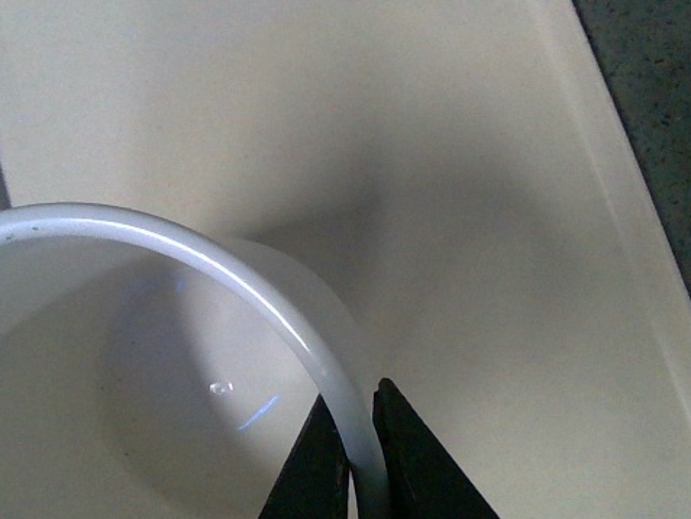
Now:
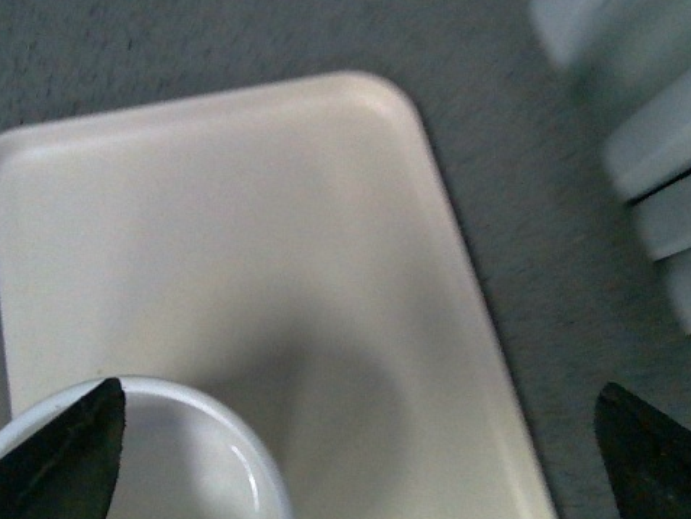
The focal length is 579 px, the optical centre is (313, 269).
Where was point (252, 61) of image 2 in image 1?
out of view
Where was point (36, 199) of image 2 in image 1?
[25, 25]
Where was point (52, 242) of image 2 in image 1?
[52, 78]
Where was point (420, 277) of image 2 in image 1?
[524, 79]
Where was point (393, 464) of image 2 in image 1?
[502, 316]
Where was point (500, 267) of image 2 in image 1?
[630, 57]
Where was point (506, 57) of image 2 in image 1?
out of view
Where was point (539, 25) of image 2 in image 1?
out of view
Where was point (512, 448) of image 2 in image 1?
[655, 287]
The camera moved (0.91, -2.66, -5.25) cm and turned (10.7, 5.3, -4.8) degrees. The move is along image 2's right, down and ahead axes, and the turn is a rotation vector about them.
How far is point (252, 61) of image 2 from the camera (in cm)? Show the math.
In image 1: out of view, so can't triangulate
Estimated depth ≈ 30.3 cm
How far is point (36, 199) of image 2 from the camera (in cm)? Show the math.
In image 1: (25, 25)
Lens distortion: small
Corrected for the turn = (25, 25) rotated by (-10.7, -5.3, 4.8) degrees = (-7, 111)
Disparity in y = 111 − 199 = -88 px
Pixels from centre = 111 − 269 = -158 px
Depth = (focal length × move down − pixels from centre × move ahead) / disparity = (579 × (-2.66) − (-158) × (-5.25)) / (-88) = (-1540.14 − 829.5) / (-88) = -2369.64 / (-88) = 26.9 cm
